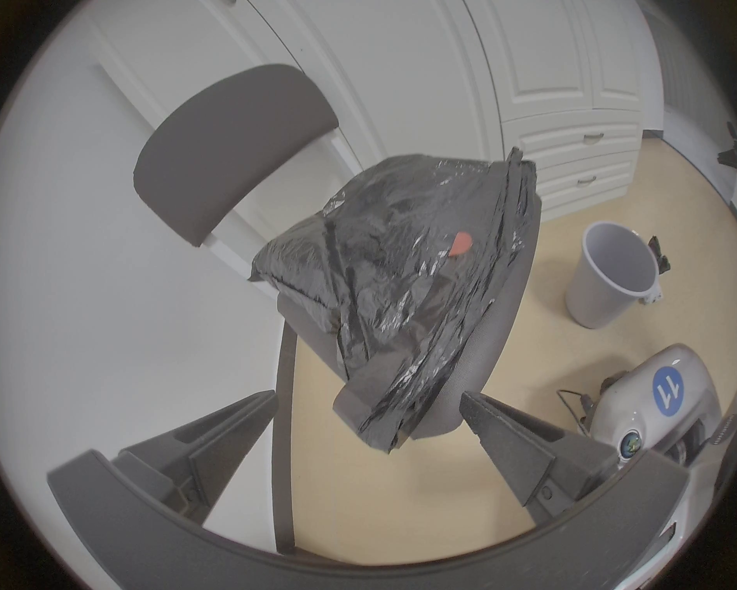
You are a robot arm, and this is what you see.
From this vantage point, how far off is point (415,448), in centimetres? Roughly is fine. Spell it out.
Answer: Forty-eight centimetres.
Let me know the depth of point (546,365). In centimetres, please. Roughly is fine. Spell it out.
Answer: Forty-two centimetres.
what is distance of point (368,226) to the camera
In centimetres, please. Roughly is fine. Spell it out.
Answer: Thirty-one centimetres.
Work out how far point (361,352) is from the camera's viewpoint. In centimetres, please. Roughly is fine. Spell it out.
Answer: Fifteen centimetres.
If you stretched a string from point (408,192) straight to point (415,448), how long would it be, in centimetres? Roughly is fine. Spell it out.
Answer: Sixty-three centimetres.
